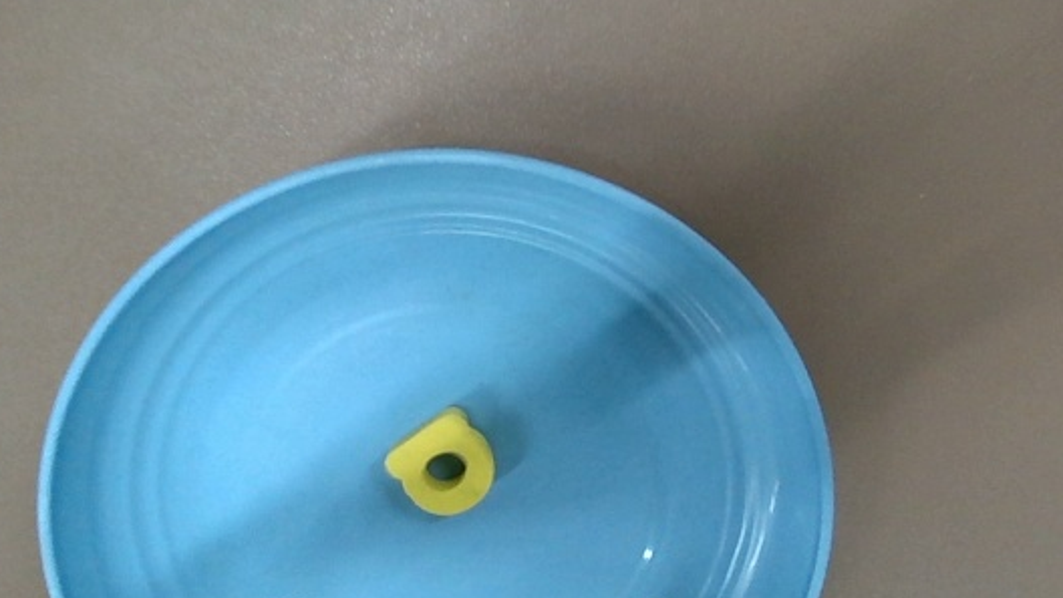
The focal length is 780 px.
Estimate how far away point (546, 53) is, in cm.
19.1
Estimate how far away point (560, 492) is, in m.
0.21
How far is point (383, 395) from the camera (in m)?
0.21
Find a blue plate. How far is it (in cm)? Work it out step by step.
Position in the image: (238, 373)
Edge pixels: (39, 482), (832, 482)
Size in the image = 832 − 39 = 793 px
Physical size ≈ 19.1 cm
Distance from the camera = focal length × physical size / size in the image = 780 × 19.1 / 793 = 18.8 cm
